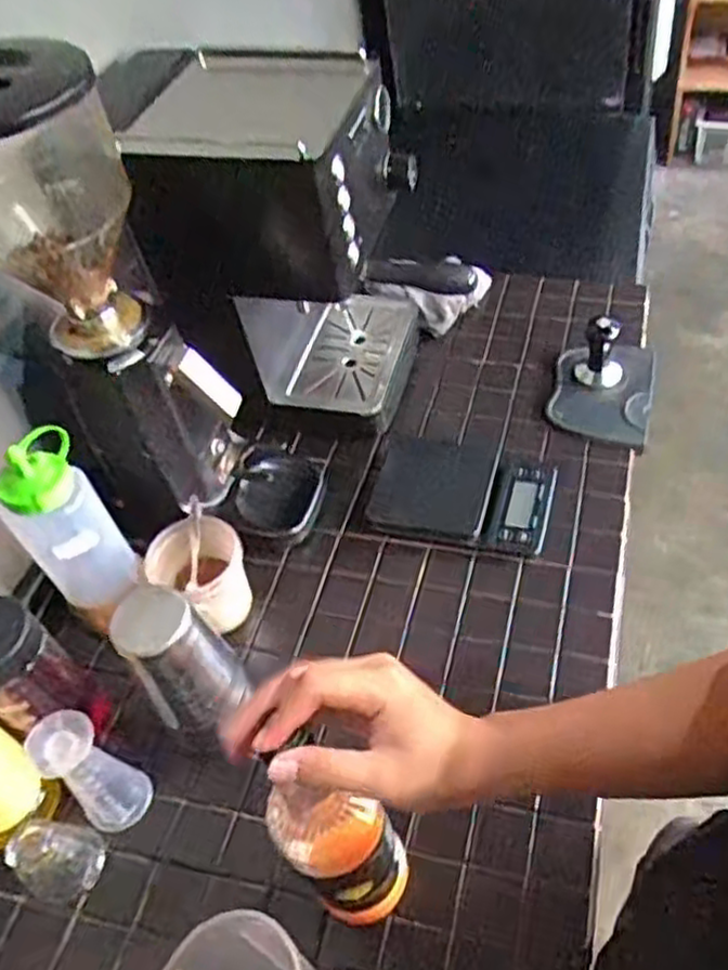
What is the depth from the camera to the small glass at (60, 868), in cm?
62.5
